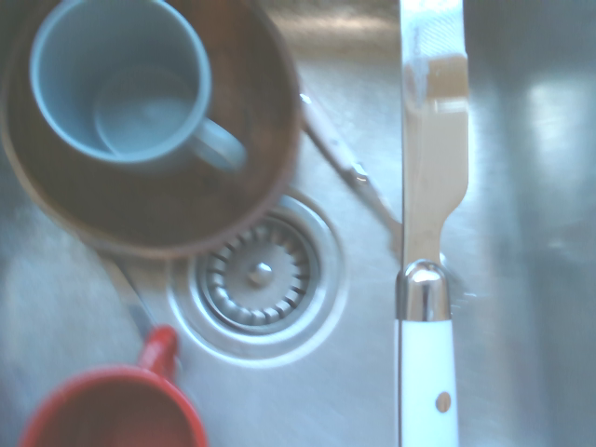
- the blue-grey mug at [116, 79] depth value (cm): 36.2
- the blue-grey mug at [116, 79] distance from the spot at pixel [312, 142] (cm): 13.3
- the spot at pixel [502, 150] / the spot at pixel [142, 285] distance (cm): 25.2
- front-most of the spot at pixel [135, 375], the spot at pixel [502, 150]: spot at pixel [135, 375]
